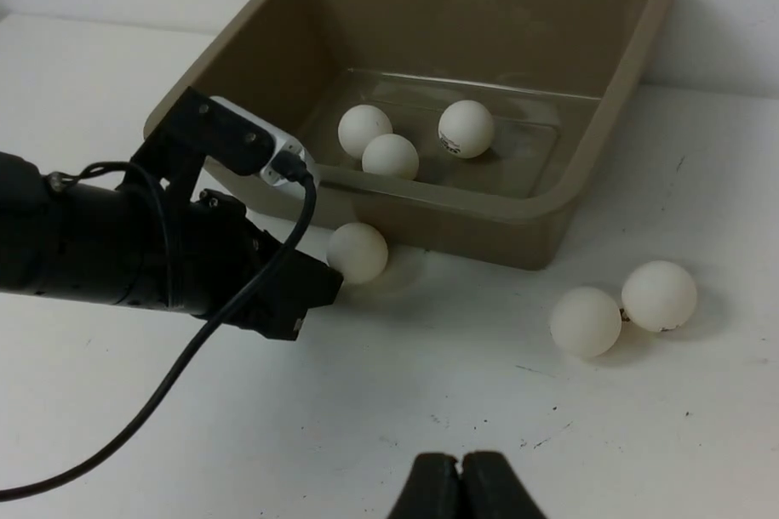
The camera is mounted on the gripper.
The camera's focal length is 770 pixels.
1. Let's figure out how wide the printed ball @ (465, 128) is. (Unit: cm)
Approximately 4.0 centimeters.
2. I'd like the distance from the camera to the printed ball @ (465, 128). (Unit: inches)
Roughly 21.1 inches.
